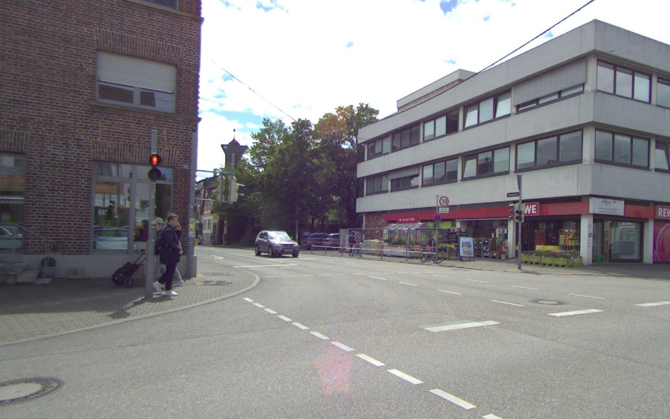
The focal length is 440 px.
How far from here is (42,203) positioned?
38.4 feet

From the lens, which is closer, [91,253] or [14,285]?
[14,285]

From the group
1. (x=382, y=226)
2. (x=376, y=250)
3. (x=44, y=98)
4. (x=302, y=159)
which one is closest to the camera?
(x=44, y=98)

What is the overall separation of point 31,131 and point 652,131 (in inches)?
1170

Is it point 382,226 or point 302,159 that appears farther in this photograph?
point 302,159

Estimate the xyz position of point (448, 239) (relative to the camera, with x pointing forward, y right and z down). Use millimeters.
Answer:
(28570, 7536, 1871)

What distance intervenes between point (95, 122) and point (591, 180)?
2226 cm

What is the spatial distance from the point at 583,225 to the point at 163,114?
21.0m

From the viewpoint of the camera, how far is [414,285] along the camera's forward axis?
1164cm

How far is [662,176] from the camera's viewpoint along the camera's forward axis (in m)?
24.7

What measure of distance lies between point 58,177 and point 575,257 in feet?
76.0

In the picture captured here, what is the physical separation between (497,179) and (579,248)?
22.7ft

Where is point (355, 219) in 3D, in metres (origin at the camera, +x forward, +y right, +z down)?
(52.82, 2.57, 1.13)

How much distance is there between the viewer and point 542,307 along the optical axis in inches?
333

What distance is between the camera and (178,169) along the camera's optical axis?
1330 cm

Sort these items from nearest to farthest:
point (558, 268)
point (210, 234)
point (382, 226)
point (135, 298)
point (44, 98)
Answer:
point (135, 298) → point (44, 98) → point (558, 268) → point (382, 226) → point (210, 234)

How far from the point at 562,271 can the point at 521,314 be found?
40.2ft

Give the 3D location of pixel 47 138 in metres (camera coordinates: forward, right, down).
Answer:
(11.78, -7.48, -1.76)

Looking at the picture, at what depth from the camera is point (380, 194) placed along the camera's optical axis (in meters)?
42.4

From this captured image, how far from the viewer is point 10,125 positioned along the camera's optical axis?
11466 mm

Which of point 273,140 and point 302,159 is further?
point 273,140

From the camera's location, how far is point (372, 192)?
4391cm

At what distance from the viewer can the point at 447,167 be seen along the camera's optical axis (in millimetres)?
38955
